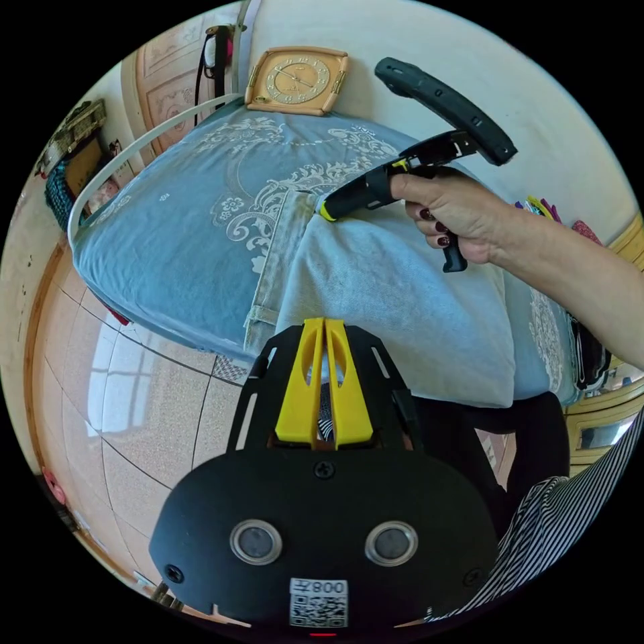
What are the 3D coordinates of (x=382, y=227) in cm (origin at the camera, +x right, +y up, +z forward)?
(10.3, 18.2, 30.7)

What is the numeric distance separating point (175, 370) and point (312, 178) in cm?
117.1

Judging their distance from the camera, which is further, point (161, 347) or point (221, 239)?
point (161, 347)

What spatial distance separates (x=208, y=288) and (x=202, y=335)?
86 millimetres

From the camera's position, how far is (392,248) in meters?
0.293

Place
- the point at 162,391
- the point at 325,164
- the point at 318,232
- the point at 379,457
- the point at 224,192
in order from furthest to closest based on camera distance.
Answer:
1. the point at 162,391
2. the point at 325,164
3. the point at 224,192
4. the point at 318,232
5. the point at 379,457

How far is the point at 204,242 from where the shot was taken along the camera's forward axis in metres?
0.307

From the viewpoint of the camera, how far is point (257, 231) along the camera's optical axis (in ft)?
1.096

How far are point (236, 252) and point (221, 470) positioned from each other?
35.1cm

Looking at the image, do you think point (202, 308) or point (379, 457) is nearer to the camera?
point (379, 457)

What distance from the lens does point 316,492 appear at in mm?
42

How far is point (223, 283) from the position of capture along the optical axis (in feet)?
0.959

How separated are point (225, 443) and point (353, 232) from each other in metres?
1.146

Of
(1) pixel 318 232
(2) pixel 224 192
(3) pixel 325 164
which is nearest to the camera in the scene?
(1) pixel 318 232

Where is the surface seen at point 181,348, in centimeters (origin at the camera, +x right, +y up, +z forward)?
(-85.1, -12.6, 91.4)

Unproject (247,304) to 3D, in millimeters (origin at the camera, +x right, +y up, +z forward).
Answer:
(-128, 37, 291)

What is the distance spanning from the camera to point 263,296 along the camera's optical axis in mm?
252

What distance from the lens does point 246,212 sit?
345 millimetres

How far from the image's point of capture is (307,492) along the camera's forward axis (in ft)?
0.138

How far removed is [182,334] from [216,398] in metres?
0.774

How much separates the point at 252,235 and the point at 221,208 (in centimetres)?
12.7

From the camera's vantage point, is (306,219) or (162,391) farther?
(162,391)

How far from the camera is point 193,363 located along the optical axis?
91.3 centimetres
